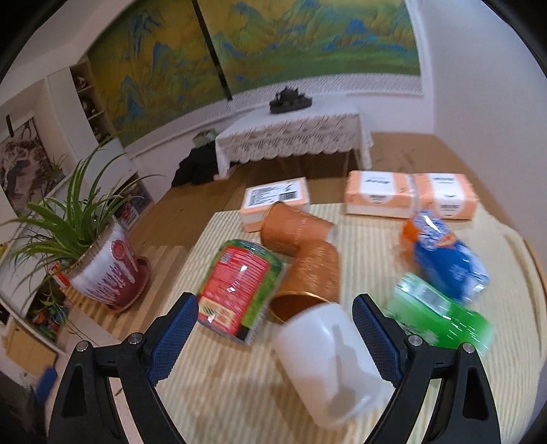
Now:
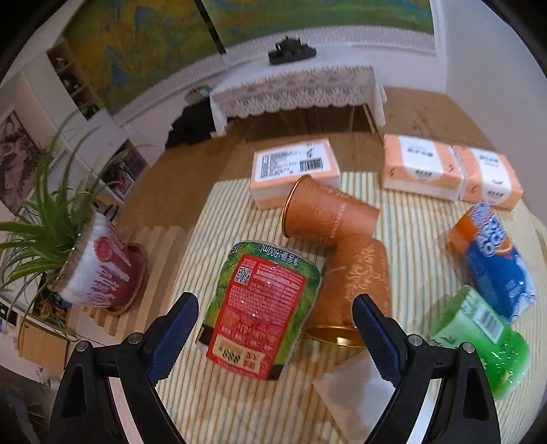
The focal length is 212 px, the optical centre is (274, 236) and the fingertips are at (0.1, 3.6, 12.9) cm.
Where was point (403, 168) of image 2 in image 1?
[360, 194]
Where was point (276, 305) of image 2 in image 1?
[246, 278]
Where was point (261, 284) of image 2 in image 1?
[237, 263]
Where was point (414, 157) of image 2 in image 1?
[371, 186]
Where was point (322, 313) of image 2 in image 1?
[280, 287]
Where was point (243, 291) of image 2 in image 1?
[224, 268]
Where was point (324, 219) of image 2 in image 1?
[290, 229]
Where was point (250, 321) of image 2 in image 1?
[226, 287]
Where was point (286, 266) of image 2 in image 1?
[256, 253]
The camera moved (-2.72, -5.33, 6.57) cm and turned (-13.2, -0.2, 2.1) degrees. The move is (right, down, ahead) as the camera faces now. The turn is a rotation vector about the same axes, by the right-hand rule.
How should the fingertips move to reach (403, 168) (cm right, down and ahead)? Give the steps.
Same point in image 1: (360, 194)
Lens distortion: too large to triangulate
Estimated depth ≈ 21.1 cm
Right of the camera ≈ 15.7 cm
Down from the camera ≈ -8.3 cm
Offset = (right, down, depth) - fingertips = (15.7, -8.3, 21.1) - (0.1, 3.6, 12.9) = (15.6, -11.9, 8.2) cm
Between the fingers? no
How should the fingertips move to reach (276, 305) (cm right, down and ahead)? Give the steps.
Same point in image 1: (246, 278)
Lens distortion: small
Without the rotation = (246, 278) rotated by (13.2, 0.2, -2.1) degrees = (248, 230)
Shift in y = 230 - 305 = -75 px
Pixels from centre = 230 - 236 = -6 px
Depth = (focal length × move down - pixels from centre × move ahead) / shift = (212 × (-5.33) - (-6) × 6.57) / (-75) = (-1129.96 - (-39.42)) / (-75) = -1090.54 / (-75) = 14.5 cm
Right of the camera ≈ 0.1 cm
Down from the camera ≈ 4.9 cm
Offset = (right, down, depth) - fingertips = (0.1, 4.9, 14.5) - (0.1, 3.6, 12.9) = (0.0, 1.3, 1.6) cm
Between the fingers? maybe
